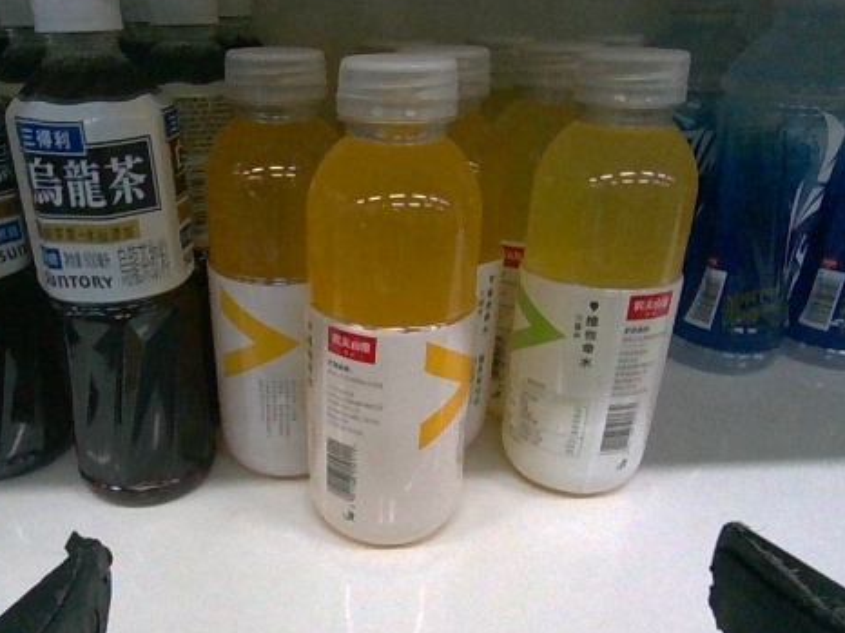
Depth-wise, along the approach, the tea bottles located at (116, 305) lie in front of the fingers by 18.0 cm.
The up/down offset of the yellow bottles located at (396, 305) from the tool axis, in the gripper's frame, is 2.9 cm down.
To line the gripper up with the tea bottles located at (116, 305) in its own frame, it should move 9.6 cm left and 4.1 cm down.
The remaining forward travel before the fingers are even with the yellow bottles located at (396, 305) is 15.4 cm.
